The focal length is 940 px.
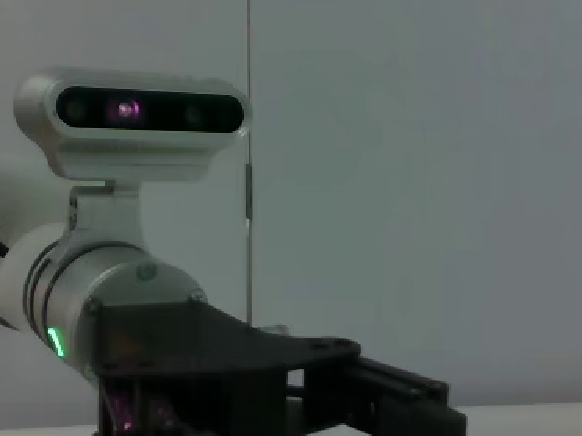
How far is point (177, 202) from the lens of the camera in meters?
0.738

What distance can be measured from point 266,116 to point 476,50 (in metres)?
0.173

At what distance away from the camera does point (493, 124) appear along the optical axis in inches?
29.99

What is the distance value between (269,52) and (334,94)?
0.196 feet

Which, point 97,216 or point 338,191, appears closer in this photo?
point 97,216

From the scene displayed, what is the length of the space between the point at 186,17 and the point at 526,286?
0.354 meters

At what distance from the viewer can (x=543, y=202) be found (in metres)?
0.781

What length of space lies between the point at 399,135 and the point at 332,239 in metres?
0.099

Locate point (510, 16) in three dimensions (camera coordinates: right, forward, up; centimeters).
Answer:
(17.2, 74.7, 15.8)

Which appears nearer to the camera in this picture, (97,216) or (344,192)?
(97,216)

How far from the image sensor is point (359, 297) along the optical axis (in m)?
0.773

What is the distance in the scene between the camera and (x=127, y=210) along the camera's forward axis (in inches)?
16.70

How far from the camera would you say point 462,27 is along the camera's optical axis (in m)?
0.743

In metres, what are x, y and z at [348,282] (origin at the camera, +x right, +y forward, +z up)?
(0.047, 0.769, -0.052)

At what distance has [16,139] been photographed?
2.342 ft

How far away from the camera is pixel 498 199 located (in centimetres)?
77.5

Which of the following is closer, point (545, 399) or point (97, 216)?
point (97, 216)

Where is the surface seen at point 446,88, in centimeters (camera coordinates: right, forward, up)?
(12.3, 75.0, 10.3)

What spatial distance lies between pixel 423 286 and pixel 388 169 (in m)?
0.103

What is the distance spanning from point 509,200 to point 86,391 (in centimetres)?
37.5

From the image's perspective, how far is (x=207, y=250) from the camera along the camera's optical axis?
29.46 inches
